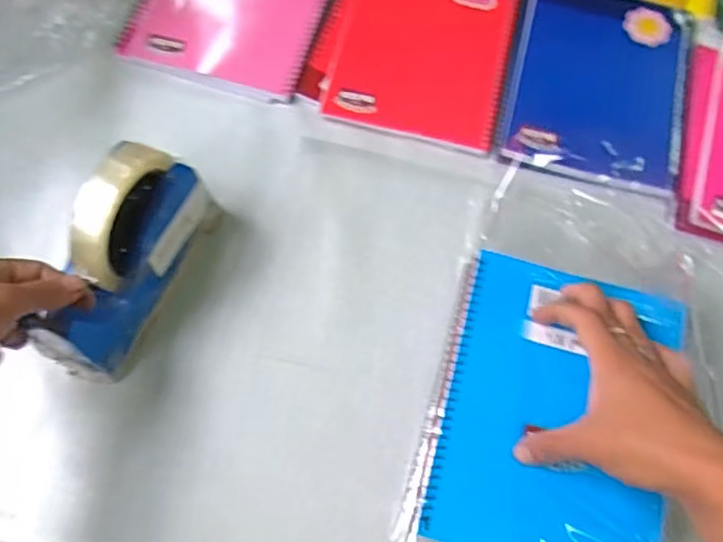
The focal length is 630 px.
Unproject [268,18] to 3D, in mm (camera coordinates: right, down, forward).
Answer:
(-85, -226, 579)

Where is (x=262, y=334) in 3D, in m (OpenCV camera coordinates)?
(-0.076, 0.049, 0.480)

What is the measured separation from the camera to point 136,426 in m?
0.45

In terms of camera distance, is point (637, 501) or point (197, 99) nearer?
point (637, 501)

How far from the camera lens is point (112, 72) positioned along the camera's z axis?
21.51 inches

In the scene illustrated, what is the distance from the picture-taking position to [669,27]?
59.3 cm

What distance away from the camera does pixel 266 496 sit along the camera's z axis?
1.439 feet

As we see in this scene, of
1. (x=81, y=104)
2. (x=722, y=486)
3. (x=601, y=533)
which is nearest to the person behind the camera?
(x=722, y=486)

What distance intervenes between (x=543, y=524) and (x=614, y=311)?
0.473ft

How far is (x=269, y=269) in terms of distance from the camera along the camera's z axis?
49.9 centimetres

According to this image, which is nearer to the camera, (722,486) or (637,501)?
(722,486)

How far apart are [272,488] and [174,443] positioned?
79mm

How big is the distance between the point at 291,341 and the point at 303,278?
5.2 cm

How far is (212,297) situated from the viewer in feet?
1.61

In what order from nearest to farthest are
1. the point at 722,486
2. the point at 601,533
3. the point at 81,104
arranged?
1. the point at 722,486
2. the point at 601,533
3. the point at 81,104

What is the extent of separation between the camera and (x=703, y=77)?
57.8 cm

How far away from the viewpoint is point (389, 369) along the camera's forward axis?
0.47 m

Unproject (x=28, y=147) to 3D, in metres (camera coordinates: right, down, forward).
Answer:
(-0.276, -0.102, 0.523)

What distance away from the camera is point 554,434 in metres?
0.38

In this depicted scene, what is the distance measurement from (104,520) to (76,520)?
19mm

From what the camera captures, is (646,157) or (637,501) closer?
(637,501)

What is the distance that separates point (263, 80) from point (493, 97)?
201 millimetres

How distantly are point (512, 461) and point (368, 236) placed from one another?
0.21m
